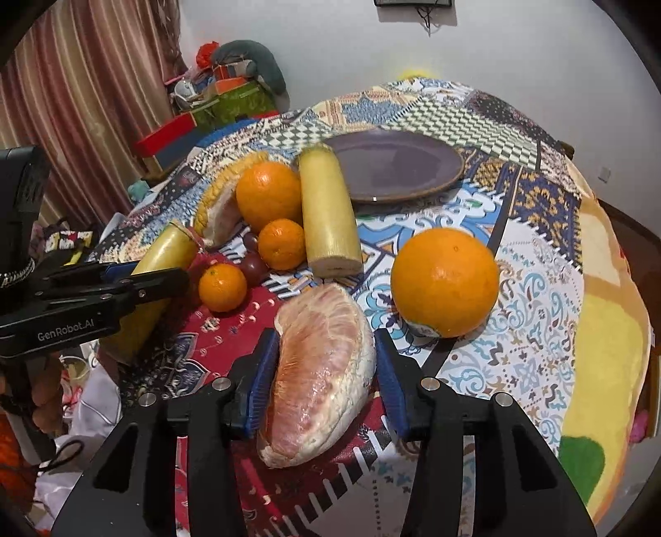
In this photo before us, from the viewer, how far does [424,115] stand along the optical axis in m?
0.39

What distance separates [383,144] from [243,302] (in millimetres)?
263

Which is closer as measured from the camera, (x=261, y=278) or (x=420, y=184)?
(x=261, y=278)

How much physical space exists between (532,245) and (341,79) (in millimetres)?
1549

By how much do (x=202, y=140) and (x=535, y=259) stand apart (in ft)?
3.73

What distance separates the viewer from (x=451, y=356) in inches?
4.72

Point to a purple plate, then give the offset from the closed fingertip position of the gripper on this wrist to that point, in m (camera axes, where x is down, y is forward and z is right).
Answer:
(397, 165), offset (-0.157, 0.129, 0.081)

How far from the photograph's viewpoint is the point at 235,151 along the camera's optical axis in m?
0.35

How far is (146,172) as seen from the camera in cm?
96.2

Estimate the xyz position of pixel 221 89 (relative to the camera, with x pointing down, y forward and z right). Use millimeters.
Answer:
(-1101, 1151, -605)

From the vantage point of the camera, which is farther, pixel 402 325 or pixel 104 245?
pixel 104 245

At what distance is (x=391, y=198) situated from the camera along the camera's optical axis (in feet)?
0.64

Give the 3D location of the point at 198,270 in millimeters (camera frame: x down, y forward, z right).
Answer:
(-3, 200, -106)

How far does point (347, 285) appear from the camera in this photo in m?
0.17

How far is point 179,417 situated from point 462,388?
124 millimetres

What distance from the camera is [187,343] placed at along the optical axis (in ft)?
0.49

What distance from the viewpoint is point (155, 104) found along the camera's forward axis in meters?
1.18

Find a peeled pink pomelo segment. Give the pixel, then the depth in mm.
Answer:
(318,380), 93 mm

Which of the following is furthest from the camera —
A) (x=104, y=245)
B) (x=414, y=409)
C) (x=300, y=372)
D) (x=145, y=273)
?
(x=104, y=245)
